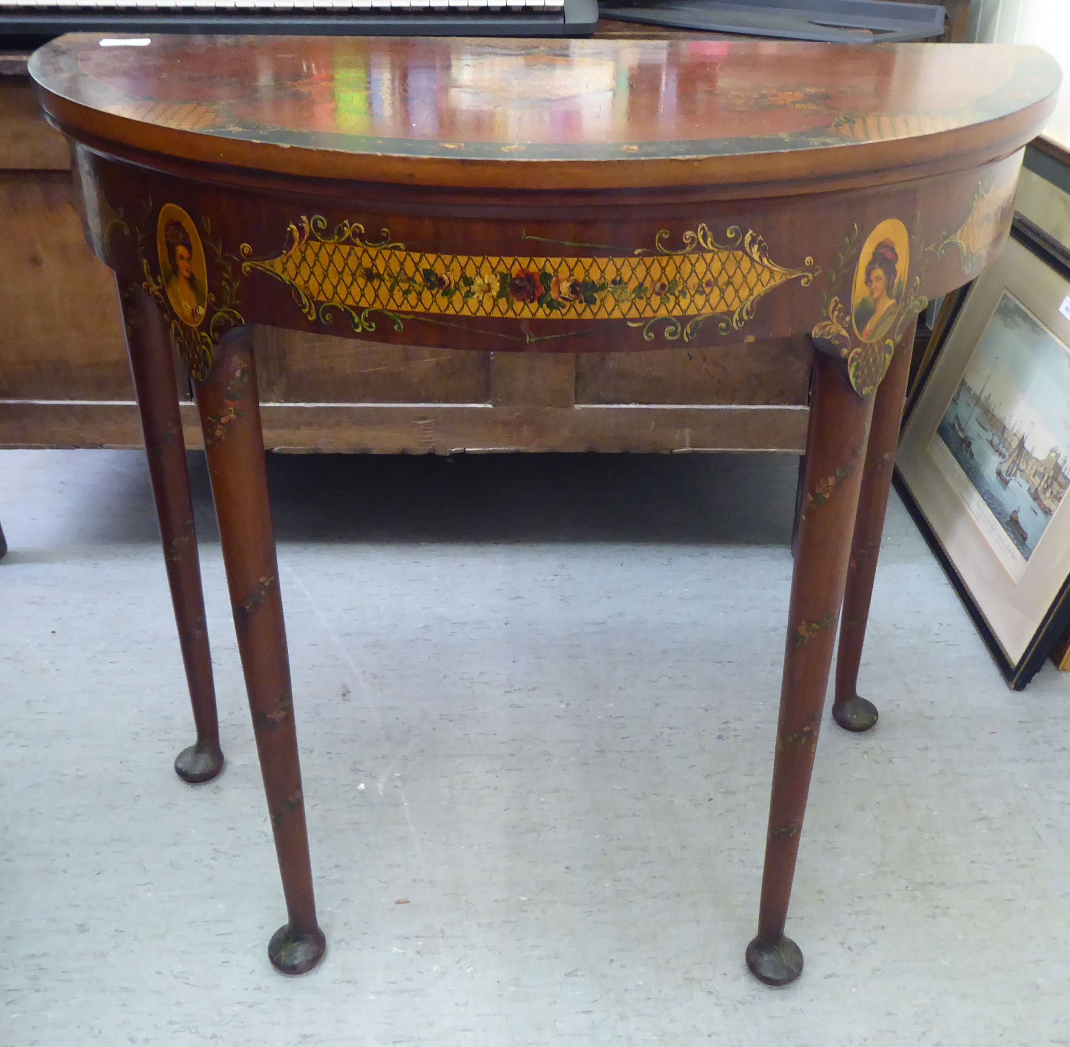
Length of the tapered table leg at pixel <261, 627> (longest side) (feet)? Answer in a sentence.
Judging from the image, the tapered table leg at pixel <261, 627> is about 1.8 ft long.
What's the range from the camera to the tapered table leg at pixel <261, 627> (feet)? Answer in a sentence.
The distance from the camera to the tapered table leg at pixel <261, 627> is 4.8 ft.
Real size comparison: the oval portrait medallion at pixel <182, 265> versus the table top. Which is bigger? Answer in a sentence.
In actual size, the bigger of the table top and the oval portrait medallion at pixel <182, 265> is the table top.
How far away does the oval portrait medallion at pixel <182, 265> sit from the point where this was shot (feet)? Answer in a sentence.
The distance from the camera to the oval portrait medallion at pixel <182, 265> is 4.3 ft.
